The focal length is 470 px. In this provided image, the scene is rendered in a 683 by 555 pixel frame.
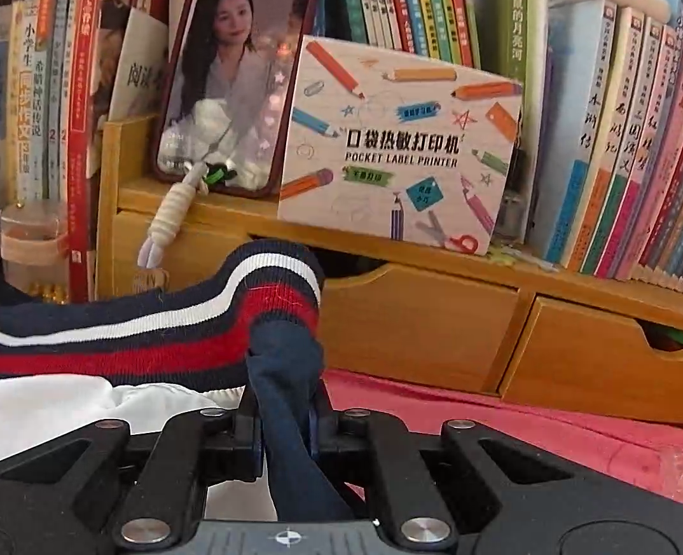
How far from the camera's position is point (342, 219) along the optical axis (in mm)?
266

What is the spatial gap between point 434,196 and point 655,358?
0.20 meters

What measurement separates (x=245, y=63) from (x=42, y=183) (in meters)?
0.17

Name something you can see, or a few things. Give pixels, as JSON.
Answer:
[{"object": "counter", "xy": [606, 444]}, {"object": "jacket", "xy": [35, 342]}]

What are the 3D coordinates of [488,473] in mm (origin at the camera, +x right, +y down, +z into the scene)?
(25, 32, 72)

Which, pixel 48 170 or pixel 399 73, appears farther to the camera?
pixel 48 170

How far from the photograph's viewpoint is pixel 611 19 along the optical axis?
251 mm

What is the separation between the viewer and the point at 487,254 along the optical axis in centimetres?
28.2

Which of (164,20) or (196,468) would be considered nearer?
(196,468)

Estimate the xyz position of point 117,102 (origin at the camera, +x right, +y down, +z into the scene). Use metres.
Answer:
(-0.144, -0.116, 0.272)

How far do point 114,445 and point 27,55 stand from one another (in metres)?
0.32

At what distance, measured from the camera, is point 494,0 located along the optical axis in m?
0.28

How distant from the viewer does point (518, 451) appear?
8.0cm

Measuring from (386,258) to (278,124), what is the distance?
10.3 cm

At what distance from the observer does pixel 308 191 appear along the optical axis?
26.0 cm

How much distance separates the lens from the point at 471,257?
10.83 inches

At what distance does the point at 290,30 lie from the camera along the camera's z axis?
26.6 cm

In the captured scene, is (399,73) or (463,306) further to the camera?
(463,306)
